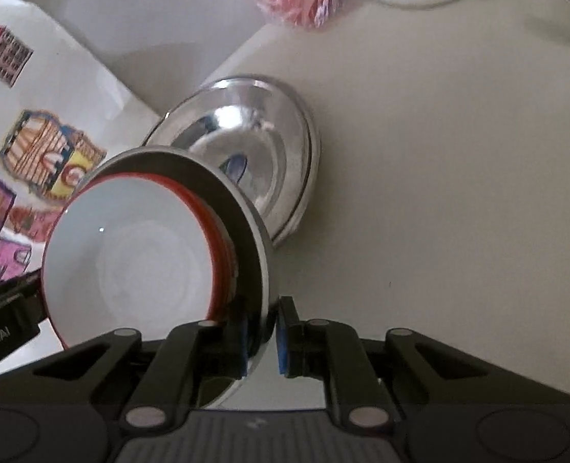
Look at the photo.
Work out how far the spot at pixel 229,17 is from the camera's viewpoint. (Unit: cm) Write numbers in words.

thirty-one centimetres

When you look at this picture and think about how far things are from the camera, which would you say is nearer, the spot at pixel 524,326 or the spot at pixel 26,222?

the spot at pixel 524,326

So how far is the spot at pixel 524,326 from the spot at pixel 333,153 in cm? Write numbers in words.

sixteen centimetres

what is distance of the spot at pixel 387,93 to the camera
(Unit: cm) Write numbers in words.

twenty-five centimetres

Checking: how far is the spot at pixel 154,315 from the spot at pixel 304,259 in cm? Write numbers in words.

twelve centimetres

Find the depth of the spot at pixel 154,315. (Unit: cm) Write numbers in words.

thirteen centimetres

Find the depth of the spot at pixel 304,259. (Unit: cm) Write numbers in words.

twenty-four centimetres

